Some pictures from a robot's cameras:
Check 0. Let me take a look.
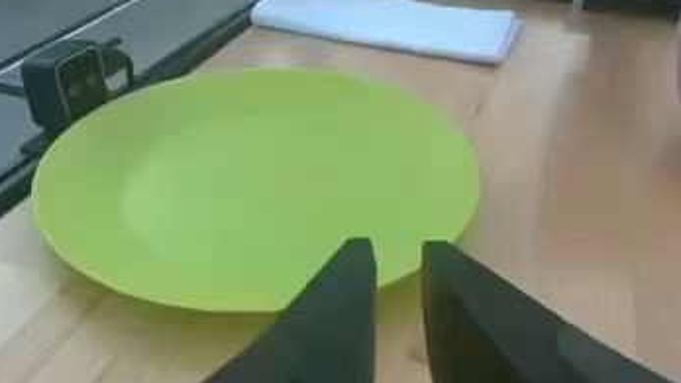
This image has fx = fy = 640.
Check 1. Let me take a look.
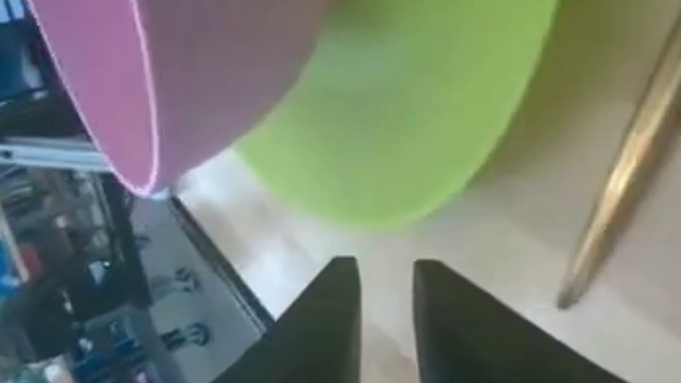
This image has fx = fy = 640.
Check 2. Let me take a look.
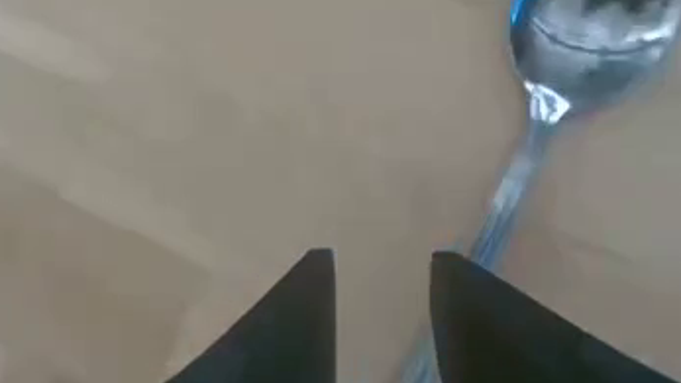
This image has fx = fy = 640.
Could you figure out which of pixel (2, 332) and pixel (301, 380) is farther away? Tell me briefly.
pixel (2, 332)
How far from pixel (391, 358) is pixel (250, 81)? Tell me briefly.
roughly 86mm
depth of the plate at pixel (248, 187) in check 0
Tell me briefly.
376mm from the camera.
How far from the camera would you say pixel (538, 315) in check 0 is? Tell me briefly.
It's 79mm away.
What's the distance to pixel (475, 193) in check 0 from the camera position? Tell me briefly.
Depth: 352mm.
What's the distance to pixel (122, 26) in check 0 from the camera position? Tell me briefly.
That's 2620mm.
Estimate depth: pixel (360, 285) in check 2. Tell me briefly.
Pixel (360, 285) in check 2 sits about 172mm away.
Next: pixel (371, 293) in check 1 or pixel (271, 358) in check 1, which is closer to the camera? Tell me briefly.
Pixel (271, 358) in check 1 is nearer.
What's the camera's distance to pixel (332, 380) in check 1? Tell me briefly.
Close to 63mm.
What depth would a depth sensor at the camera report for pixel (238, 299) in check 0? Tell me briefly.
Pixel (238, 299) in check 0 sits about 287mm away.
